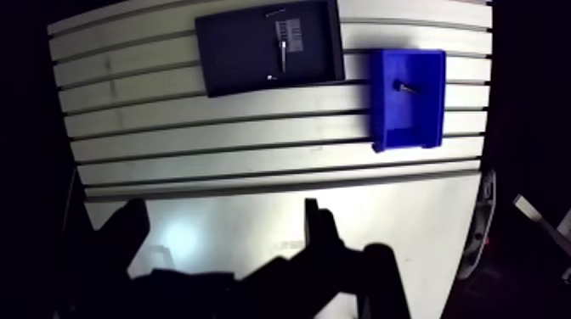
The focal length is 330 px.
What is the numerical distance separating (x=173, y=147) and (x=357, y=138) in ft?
1.032

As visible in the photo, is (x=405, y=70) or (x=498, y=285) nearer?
(x=405, y=70)

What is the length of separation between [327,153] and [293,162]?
0.196ft

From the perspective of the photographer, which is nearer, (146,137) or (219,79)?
(219,79)

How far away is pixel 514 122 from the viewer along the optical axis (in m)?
1.410

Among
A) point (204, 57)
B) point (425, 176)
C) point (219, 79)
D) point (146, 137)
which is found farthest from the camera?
point (425, 176)

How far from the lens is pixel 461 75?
495 millimetres

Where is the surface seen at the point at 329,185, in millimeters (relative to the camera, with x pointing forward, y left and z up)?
(574, -83, -30)

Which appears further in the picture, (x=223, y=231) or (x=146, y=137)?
(x=223, y=231)

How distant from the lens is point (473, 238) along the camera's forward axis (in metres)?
0.622

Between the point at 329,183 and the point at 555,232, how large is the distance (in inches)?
96.21

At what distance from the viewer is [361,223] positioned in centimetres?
59.8

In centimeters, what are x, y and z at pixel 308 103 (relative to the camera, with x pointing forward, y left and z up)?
(51.4, -4.1, 10.4)

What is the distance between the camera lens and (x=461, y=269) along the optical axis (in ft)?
2.200

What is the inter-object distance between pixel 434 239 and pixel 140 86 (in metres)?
0.638

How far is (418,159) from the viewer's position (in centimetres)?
56.1

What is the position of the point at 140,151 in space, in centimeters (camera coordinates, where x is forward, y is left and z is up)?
(53.7, 25.0, 3.0)

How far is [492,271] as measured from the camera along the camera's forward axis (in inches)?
76.74

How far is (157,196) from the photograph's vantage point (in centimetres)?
57.0

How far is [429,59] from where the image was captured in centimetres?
44.9

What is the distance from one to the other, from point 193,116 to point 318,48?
0.227 m

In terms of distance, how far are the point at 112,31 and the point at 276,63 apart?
0.280m

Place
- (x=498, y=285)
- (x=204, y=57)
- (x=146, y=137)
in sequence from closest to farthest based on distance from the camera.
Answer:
(x=204, y=57) < (x=146, y=137) < (x=498, y=285)
